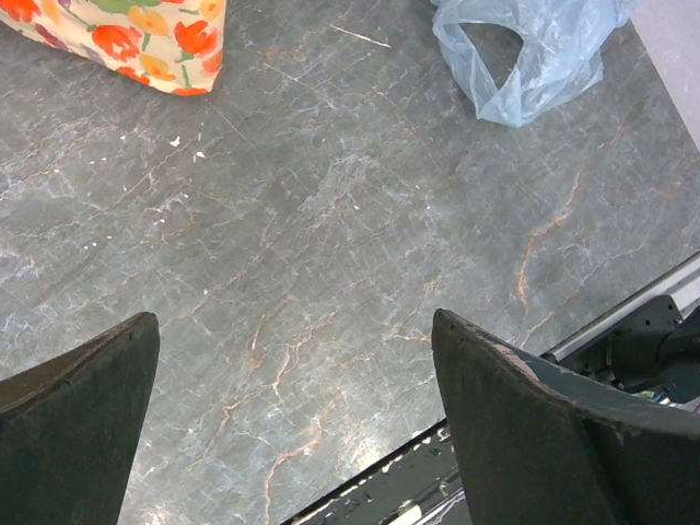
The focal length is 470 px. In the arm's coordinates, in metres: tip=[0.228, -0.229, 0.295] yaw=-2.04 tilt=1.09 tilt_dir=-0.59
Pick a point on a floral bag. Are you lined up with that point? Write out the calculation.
Floral bag: at (154, 38)
Going straight down, the gripper lands at: (224, 344)
Offset right in the image ≈ -0.064 m
Offset up in the image ≈ 0.217 m
Image right, in the arm's axes = (cos(yaw), sin(yaw)) = (cos(-2.04), sin(-2.04)) = (-0.452, -0.892)
Image up, in the arm's axes = (-sin(yaw), cos(yaw)) = (0.892, -0.452)
Move = offset right × image right + offset up × image up = -0.064 × (-0.452, -0.892) + 0.217 × (0.892, -0.452) = (0.222, -0.041) m
New position = tip + move = (0.228, -0.229) + (0.222, -0.041) = (0.450, -0.270) m
Length of the move = √(0.222² + (-0.041)²) = 0.226 m
Lined up (within 0.02 m)? 0.226 ≥ 0.02, so no
